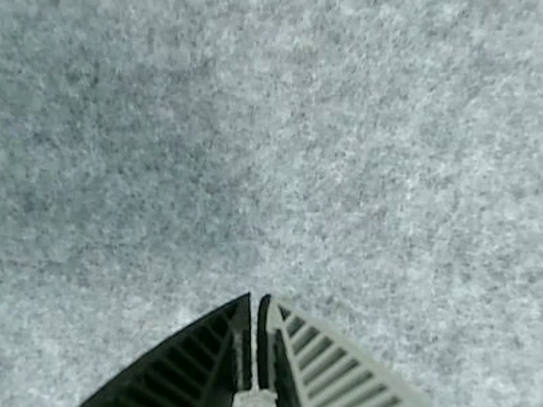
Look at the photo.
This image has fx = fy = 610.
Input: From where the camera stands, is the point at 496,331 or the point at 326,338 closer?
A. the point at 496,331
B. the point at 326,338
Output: B. the point at 326,338
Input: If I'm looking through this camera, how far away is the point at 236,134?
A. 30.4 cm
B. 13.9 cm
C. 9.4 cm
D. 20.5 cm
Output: B. 13.9 cm
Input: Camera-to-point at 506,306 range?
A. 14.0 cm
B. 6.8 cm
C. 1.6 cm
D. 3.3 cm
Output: A. 14.0 cm
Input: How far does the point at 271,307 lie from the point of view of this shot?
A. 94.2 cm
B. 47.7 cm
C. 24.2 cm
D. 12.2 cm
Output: D. 12.2 cm
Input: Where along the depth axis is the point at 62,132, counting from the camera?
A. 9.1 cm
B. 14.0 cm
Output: B. 14.0 cm
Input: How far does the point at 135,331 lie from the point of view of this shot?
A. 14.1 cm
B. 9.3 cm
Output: A. 14.1 cm
